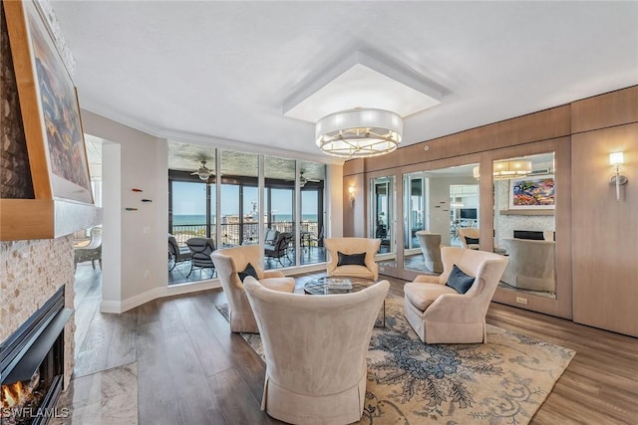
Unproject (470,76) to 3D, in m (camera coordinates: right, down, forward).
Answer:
(1.49, -1.35, 2.62)

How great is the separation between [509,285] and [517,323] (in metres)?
0.78

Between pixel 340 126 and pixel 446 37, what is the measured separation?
1130 millimetres

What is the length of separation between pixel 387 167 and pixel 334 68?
3787 mm

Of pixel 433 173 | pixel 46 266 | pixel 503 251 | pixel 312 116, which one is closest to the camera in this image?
pixel 46 266

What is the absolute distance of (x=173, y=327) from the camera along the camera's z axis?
325 centimetres

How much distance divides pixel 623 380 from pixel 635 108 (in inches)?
110

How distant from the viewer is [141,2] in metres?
1.68

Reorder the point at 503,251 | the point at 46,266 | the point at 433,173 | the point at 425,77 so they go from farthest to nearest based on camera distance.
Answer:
the point at 433,173, the point at 503,251, the point at 425,77, the point at 46,266

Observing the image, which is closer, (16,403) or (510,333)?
(16,403)

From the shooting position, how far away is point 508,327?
3244mm

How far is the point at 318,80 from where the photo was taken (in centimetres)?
257

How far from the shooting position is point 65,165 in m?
1.65

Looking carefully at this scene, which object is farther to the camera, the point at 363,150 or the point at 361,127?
the point at 363,150

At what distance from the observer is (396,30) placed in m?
1.93

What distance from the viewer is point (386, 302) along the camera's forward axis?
163 inches

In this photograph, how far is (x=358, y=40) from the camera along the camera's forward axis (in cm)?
203

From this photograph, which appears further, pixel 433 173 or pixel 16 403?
pixel 433 173

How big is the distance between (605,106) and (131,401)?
5.57m

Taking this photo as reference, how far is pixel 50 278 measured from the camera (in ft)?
5.92

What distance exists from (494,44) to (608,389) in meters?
2.89

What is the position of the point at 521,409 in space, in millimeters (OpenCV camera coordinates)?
(1448, 1408, 1895)

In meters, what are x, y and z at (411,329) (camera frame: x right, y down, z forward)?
(1.10, 1.41, 3.18)
